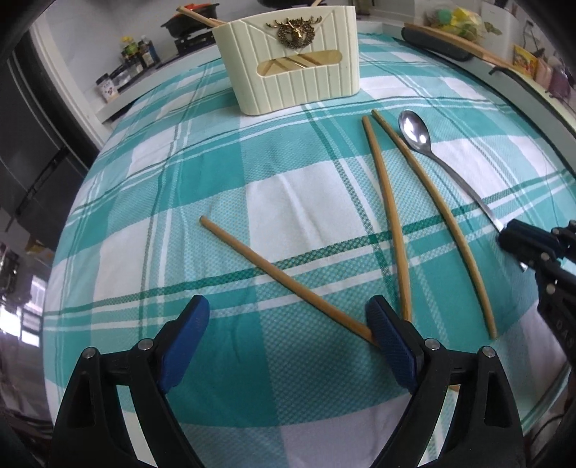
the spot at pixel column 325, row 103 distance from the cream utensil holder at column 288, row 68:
6.2 cm
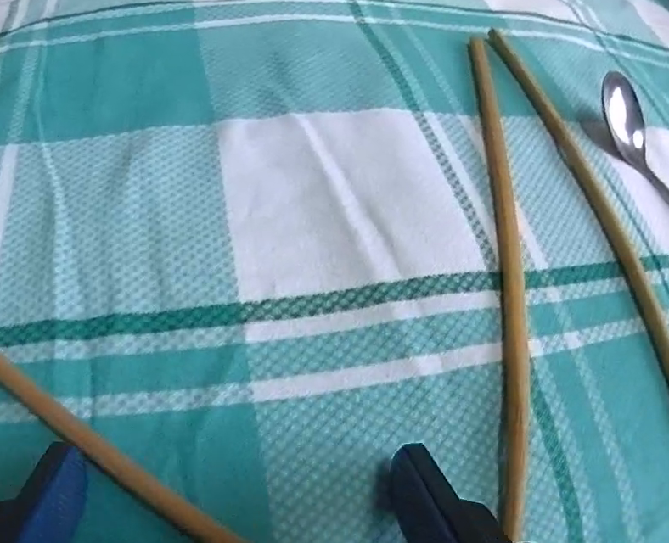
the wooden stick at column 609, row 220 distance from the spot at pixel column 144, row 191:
16.6 cm
